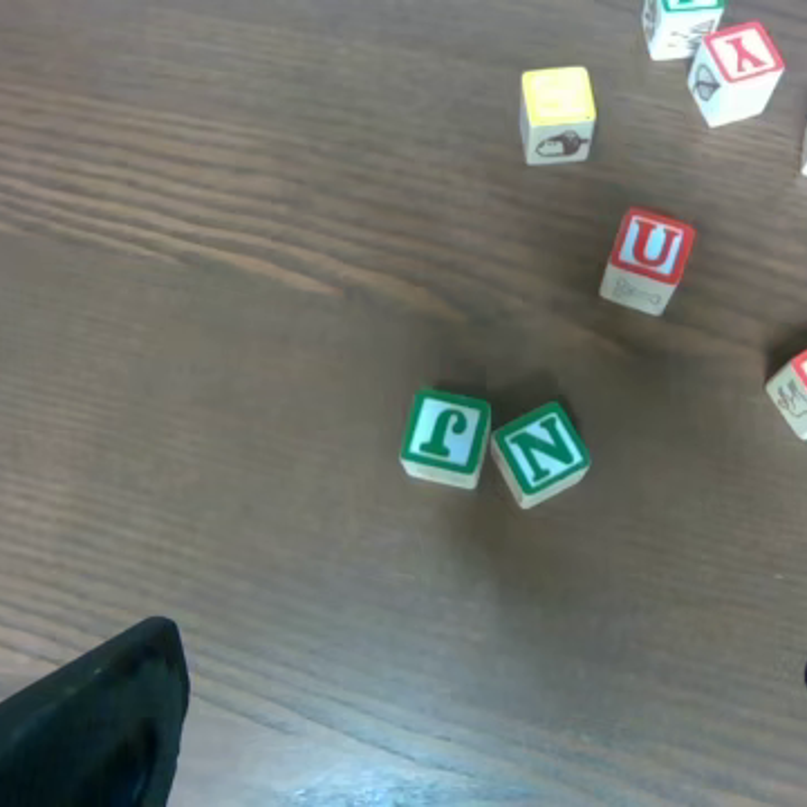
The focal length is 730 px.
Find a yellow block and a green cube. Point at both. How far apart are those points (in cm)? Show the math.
Yellow block: at (554, 88), depth ~ 32.7 cm
Green cube: at (449, 422), depth ~ 28.2 cm
Difference in the image plane ~ 15.6 cm
Depth difference = 32.7 - 28.2 = 4.5 cm
Straight-line distance = sqrt(difference in the image plane**2 + depth difference**2) = sqrt(15.6**2 + 4.5**2) = 16.2 cm
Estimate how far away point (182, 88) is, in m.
0.365
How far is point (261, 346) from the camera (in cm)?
32.3
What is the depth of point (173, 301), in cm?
32.9
